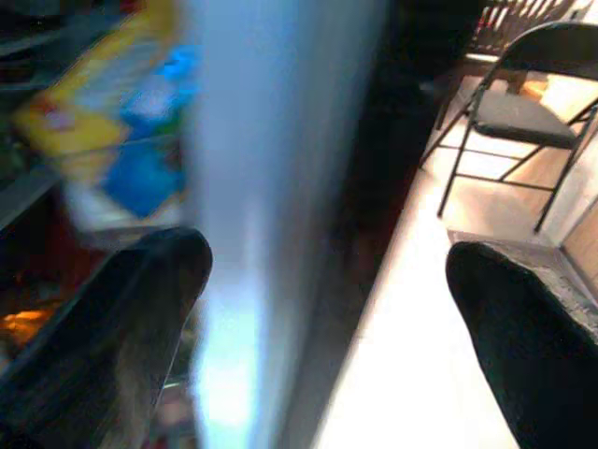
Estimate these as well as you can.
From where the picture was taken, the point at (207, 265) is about 10.7 centimetres away.
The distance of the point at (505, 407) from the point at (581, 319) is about 2.5 centimetres.
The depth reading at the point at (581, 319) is 6.2 centimetres.
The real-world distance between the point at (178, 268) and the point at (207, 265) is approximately 2.0 centimetres.
